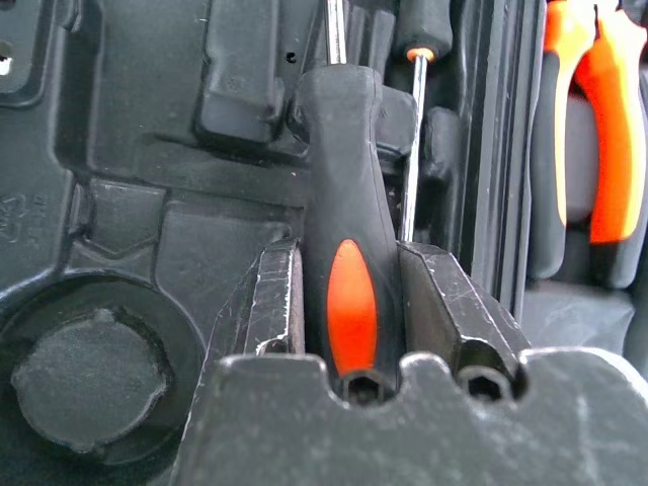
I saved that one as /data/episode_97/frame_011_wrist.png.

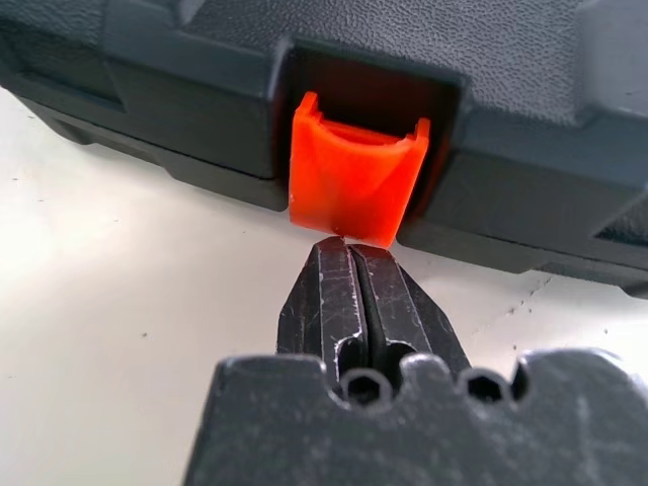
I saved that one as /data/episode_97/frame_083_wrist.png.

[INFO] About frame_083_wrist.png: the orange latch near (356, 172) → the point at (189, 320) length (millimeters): 66
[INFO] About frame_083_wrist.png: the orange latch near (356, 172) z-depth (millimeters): 70
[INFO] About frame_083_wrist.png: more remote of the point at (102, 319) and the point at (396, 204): point at (102, 319)
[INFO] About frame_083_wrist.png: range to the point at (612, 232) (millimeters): 82
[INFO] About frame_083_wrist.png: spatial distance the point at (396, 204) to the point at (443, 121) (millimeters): 17
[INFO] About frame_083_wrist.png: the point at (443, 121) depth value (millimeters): 70
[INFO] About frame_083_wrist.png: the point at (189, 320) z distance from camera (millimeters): 109
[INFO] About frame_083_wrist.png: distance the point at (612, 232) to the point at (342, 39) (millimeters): 67
